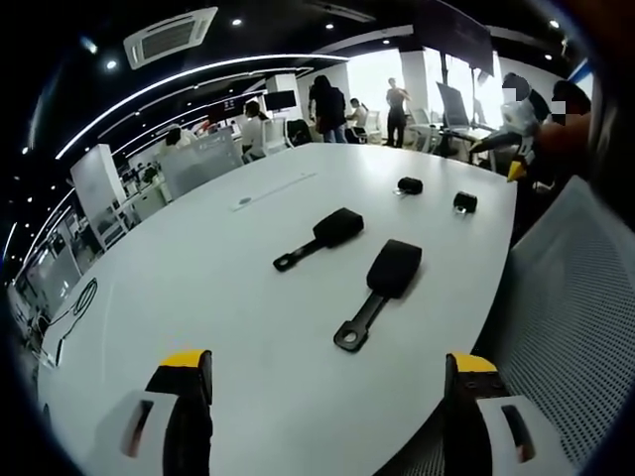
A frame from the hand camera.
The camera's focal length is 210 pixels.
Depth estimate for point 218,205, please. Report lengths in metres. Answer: 0.547
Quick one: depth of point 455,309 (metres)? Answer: 0.209
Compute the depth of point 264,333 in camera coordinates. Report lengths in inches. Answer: 8.8
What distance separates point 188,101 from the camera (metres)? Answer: 3.377
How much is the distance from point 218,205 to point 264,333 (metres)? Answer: 0.466
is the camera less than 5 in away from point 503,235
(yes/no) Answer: no
